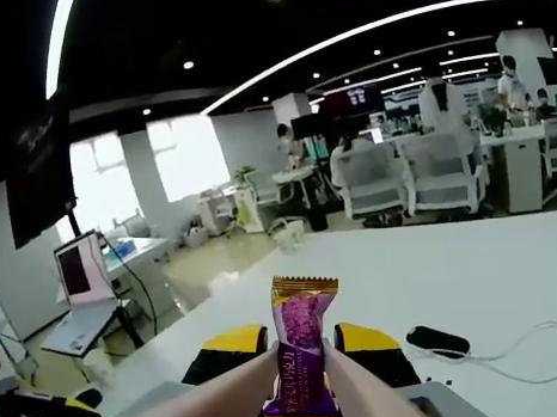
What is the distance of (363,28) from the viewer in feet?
8.715

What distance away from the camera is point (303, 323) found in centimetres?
10.0

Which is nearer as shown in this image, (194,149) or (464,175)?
(464,175)

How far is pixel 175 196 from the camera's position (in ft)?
16.174

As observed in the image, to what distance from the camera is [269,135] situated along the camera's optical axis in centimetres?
636.7

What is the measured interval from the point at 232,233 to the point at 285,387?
4.638 m

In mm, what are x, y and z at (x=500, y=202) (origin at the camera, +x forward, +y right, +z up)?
(1910, 2329, 64)

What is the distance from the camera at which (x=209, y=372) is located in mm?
67

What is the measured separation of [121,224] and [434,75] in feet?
16.584

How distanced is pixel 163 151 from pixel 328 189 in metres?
3.419

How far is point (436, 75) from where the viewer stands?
155.7 centimetres

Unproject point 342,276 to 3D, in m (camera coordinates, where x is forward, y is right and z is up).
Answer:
(0.659, 0.173, -0.187)

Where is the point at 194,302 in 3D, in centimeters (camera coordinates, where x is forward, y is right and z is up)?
(241.3, -89.5, -97.8)

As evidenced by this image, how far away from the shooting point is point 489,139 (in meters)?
1.840

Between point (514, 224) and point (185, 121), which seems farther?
point (185, 121)

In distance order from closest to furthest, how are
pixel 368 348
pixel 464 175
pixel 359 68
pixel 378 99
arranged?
pixel 368 348 → pixel 464 175 → pixel 378 99 → pixel 359 68

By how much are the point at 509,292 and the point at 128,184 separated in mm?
5185

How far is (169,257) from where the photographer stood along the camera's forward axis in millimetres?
4427

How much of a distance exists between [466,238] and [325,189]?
3.660 m

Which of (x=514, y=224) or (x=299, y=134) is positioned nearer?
(x=514, y=224)

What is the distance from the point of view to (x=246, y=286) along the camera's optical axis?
0.787 metres

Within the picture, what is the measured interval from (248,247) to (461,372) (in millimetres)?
3447

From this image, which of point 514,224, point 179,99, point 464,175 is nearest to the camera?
point 514,224
